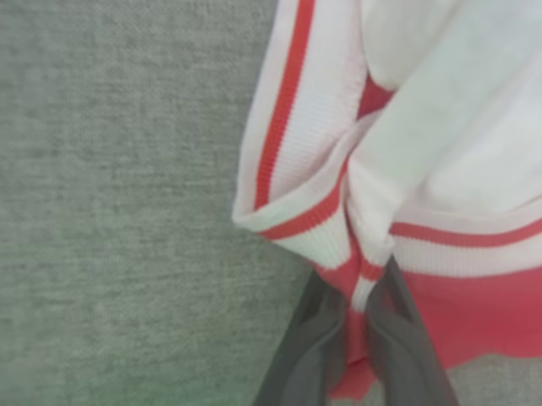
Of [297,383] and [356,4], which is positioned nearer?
[297,383]

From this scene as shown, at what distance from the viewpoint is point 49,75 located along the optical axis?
96mm

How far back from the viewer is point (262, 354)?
0.09 meters

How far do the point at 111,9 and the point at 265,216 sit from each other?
55 mm

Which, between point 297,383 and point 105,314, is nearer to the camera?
point 297,383

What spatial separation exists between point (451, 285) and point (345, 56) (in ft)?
0.19

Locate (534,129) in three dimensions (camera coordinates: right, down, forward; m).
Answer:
(0.058, -0.017, 0.082)

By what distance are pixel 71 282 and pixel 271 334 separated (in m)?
0.04

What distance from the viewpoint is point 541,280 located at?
0.09 m

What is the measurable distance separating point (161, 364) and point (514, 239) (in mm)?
86

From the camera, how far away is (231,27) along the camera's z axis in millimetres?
97

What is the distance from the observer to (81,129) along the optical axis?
0.10 meters

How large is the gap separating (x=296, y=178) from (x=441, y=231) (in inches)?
1.45

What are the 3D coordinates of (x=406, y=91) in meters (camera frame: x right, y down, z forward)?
(0.026, -0.022, 0.079)

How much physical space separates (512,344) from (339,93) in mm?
78

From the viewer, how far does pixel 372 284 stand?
0.08 meters

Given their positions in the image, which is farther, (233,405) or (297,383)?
(233,405)

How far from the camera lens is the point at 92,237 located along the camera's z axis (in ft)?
0.31

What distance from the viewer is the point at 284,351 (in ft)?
0.24

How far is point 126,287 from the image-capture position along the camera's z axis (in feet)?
0.31

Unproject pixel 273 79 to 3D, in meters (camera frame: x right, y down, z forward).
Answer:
(0.001, -0.027, 0.094)
